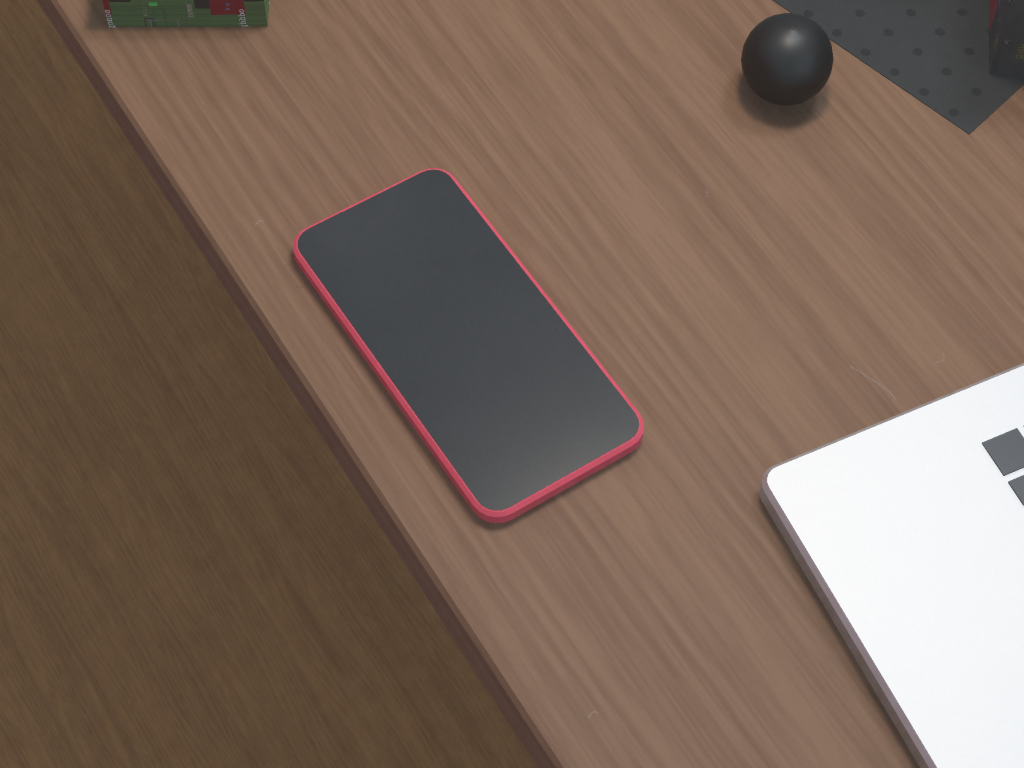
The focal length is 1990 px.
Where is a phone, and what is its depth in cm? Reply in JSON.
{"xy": [468, 344], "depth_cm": 80.3}
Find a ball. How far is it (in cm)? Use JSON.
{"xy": [787, 59], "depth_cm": 84.9}
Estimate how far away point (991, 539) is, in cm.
75.4
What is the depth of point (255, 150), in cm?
86.6
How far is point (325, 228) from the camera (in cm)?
83.4
